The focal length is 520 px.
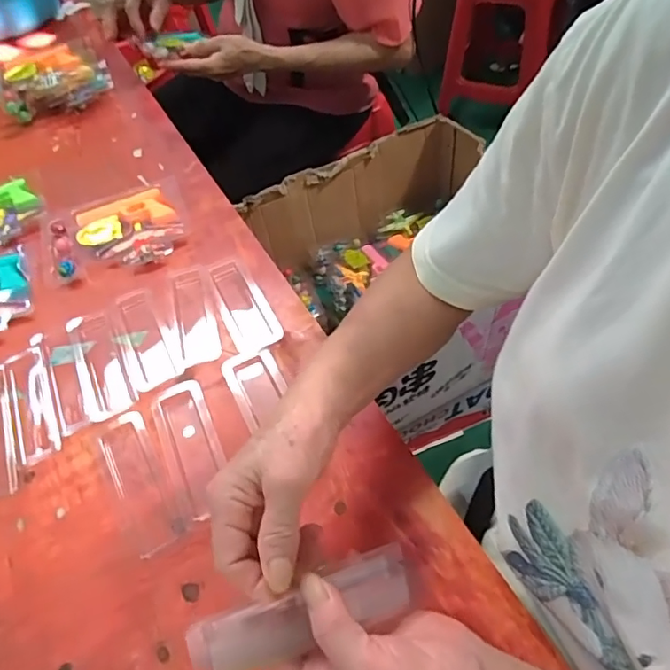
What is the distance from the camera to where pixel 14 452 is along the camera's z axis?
47.5 centimetres

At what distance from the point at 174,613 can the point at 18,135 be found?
80.6cm

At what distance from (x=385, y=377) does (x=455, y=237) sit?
114 millimetres

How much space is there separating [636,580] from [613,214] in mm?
177

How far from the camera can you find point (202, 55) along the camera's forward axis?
2.812 feet

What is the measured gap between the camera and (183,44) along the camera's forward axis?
87.5 centimetres

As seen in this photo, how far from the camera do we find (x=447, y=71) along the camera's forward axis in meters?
1.74

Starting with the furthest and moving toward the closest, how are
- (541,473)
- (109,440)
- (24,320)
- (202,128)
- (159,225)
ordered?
(202,128) > (159,225) > (24,320) > (109,440) > (541,473)

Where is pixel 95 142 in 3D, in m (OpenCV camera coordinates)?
(-0.371, -0.299, 0.810)

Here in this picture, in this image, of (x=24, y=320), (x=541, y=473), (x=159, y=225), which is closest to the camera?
(x=541, y=473)

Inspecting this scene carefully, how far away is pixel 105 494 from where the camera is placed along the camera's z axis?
0.44 m

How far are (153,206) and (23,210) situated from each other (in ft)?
0.61

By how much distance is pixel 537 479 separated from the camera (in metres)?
0.30

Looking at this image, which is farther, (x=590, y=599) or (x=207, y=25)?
(x=207, y=25)

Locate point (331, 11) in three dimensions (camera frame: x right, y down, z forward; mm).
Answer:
(-5, -555, 899)

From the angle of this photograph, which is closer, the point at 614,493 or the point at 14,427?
the point at 614,493

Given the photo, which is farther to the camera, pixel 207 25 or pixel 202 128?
pixel 207 25

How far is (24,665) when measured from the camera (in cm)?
36.8

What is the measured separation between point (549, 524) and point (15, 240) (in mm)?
685

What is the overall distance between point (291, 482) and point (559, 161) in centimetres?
22.6

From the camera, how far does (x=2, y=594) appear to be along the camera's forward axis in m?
0.40

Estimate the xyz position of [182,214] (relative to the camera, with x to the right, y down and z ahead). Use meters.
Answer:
(-0.190, -0.149, 0.650)

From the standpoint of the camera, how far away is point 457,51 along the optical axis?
1.70 metres
